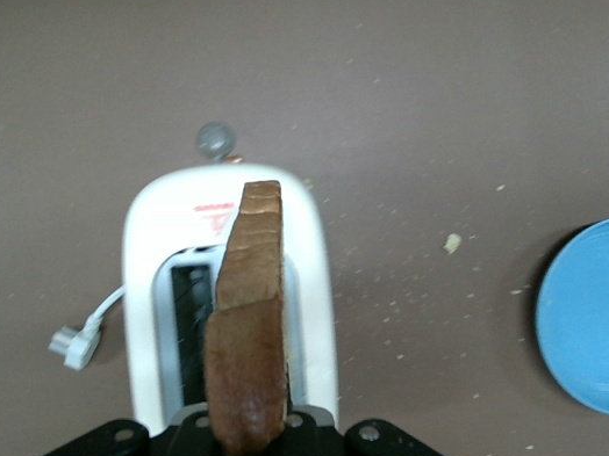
* **camera depth of the point at (160, 110):** 42.3 cm
* **the point at (506, 23) camera range:** 45.2 cm
* **the point at (504, 427) depth from viewpoint:** 46.5 cm
